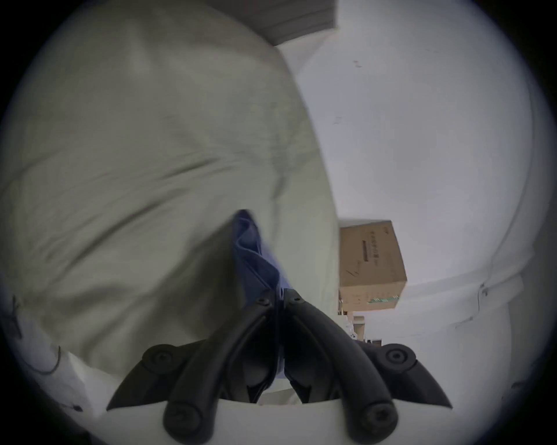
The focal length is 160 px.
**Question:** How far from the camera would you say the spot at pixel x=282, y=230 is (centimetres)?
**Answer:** 33.9

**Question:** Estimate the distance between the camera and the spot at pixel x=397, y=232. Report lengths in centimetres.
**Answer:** 130.0

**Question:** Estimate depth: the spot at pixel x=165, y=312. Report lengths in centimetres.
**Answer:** 10.3

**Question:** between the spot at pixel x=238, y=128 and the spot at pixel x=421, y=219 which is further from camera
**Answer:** spot at pixel x=421, y=219

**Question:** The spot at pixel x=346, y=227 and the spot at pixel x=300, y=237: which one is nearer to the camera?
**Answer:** spot at pixel x=300, y=237

